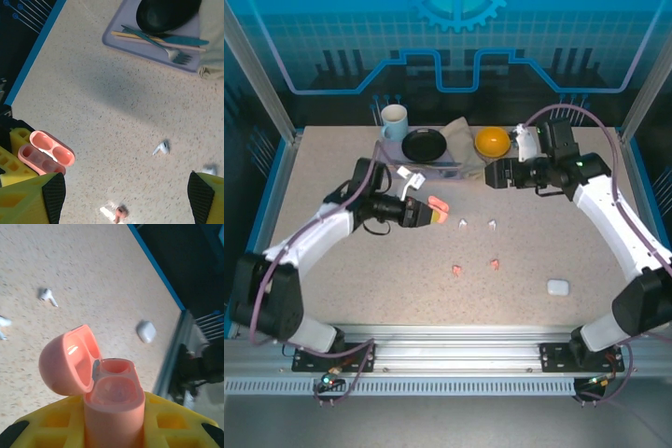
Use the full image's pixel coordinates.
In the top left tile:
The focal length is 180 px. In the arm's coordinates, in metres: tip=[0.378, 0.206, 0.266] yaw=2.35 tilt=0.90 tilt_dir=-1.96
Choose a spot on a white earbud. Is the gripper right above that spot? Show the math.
White earbud: pixel (162, 147)
Where the gripper would land: (193, 179)
Error right in the picture ~ -0.046 m
Error up in the picture ~ 0.056 m
Picture right, in the arm's axes = (cos(yaw), sin(yaw)) = (cos(2.35), sin(2.35)) = (-0.703, 0.711)
Picture up, in the arm's axes = (-sin(yaw), cos(yaw)) = (-0.711, -0.703)
Move = error right * picture right + error up * picture up = -0.046 * (-0.703, 0.711) + 0.056 * (-0.711, -0.703) = (-0.007, -0.072) m
Goal = tip + move = (0.378, 0.206) + (-0.007, -0.072) = (0.371, 0.134) m
Distance to move = sqrt((-0.007)**2 + (-0.072)**2) = 0.072 m
Lined up (within 0.02 m)? 0.072 >= 0.02, so no
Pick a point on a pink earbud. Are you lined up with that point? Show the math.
Pink earbud: pixel (120, 213)
Where the gripper would land: (193, 179)
Error right in the picture ~ -0.136 m
Error up in the picture ~ -0.058 m
Picture right, in the arm's axes = (cos(yaw), sin(yaw)) = (cos(2.35), sin(2.35)) = (-0.703, 0.711)
Picture up, in the arm's axes = (-sin(yaw), cos(yaw)) = (-0.711, -0.703)
Move = error right * picture right + error up * picture up = -0.136 * (-0.703, 0.711) + (-0.058) * (-0.711, -0.703) = (0.137, -0.056) m
Goal = tip + move = (0.378, 0.206) + (0.137, -0.056) = (0.515, 0.150) m
Distance to move = sqrt(0.137**2 + (-0.056)**2) = 0.148 m
Lined up (within 0.02 m)? 0.148 >= 0.02, so no
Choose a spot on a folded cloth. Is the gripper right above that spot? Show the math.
Folded cloth: pixel (221, 45)
Where the gripper would land: (193, 179)
Error right in the picture ~ 0.082 m
Error up in the picture ~ 0.224 m
Picture right, in the arm's axes = (cos(yaw), sin(yaw)) = (cos(2.35), sin(2.35)) = (-0.703, 0.711)
Picture up, in the arm's axes = (-sin(yaw), cos(yaw)) = (-0.711, -0.703)
Move = error right * picture right + error up * picture up = 0.082 * (-0.703, 0.711) + 0.224 * (-0.711, -0.703) = (-0.217, -0.099) m
Goal = tip + move = (0.378, 0.206) + (-0.217, -0.099) = (0.161, 0.107) m
Distance to move = sqrt((-0.217)**2 + (-0.099)**2) = 0.239 m
Lined up (within 0.02 m)? 0.239 >= 0.02, so no
